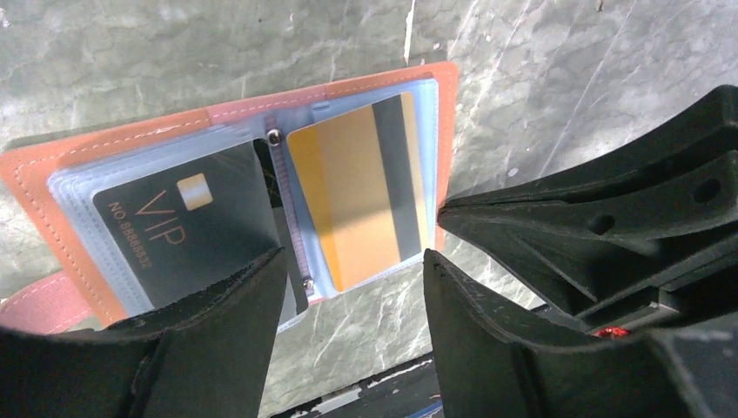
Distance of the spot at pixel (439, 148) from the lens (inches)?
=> 7 inches.
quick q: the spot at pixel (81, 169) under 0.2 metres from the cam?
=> Yes.
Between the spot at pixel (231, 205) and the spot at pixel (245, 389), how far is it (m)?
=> 0.06 metres.
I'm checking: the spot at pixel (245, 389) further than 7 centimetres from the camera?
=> Yes.
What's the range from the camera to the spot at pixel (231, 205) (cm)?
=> 13 centimetres.
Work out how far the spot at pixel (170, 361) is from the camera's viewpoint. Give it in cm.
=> 6 centimetres.
